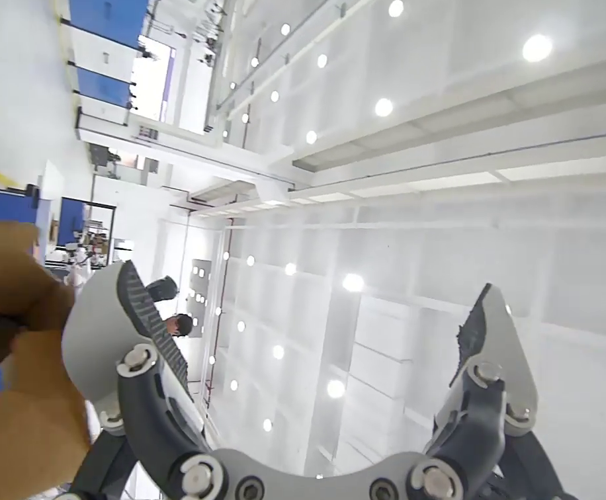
**Question:** Which one is farther, camera-wise: point x=0, y=147 or point x=219, y=407?
**Answer:** point x=219, y=407

**Question:** Ranking point x=183, y=40 and point x=217, y=346 by distance from the camera, which comes out farther?
**Answer:** point x=217, y=346

**Question:** Is point x=413, y=40 more than 20 ft from where the picture was taken? Return a boolean.
**Answer:** false

**Question:** Which one is closer to the lens, point x=423, y=23 or point x=110, y=130, in this image?
**Answer:** point x=423, y=23

